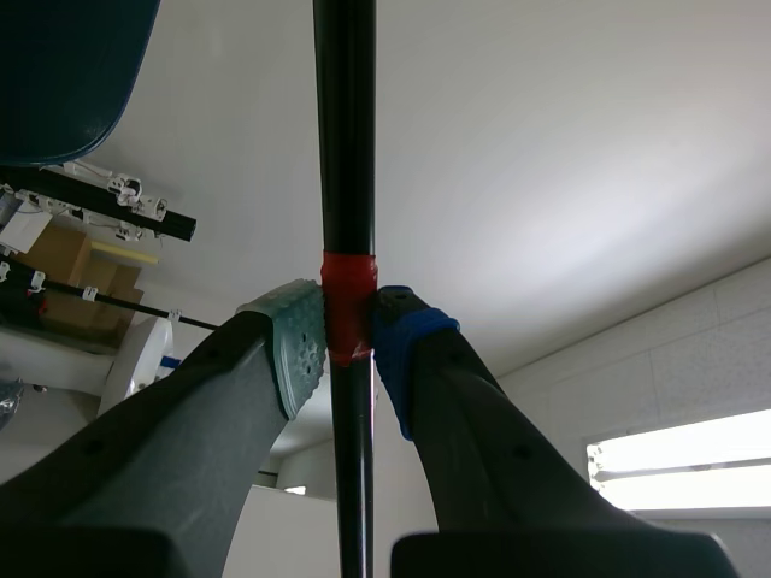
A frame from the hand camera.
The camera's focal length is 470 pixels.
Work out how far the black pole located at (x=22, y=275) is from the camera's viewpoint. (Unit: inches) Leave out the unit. 56.7
